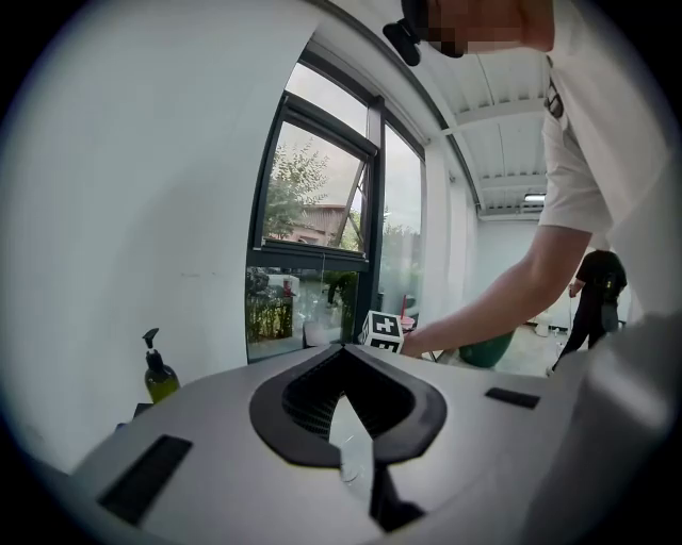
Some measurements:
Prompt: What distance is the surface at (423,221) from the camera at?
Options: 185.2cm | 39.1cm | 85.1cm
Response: 185.2cm

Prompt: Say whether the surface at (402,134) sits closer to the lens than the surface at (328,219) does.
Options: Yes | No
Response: No

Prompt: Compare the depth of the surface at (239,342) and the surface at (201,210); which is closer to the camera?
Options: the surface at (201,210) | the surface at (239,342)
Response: the surface at (201,210)

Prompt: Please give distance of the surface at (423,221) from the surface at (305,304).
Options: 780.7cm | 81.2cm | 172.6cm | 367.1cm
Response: 172.6cm

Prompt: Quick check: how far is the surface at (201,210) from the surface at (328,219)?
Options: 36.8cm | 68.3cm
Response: 68.3cm

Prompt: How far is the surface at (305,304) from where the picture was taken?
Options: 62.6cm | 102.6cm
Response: 102.6cm

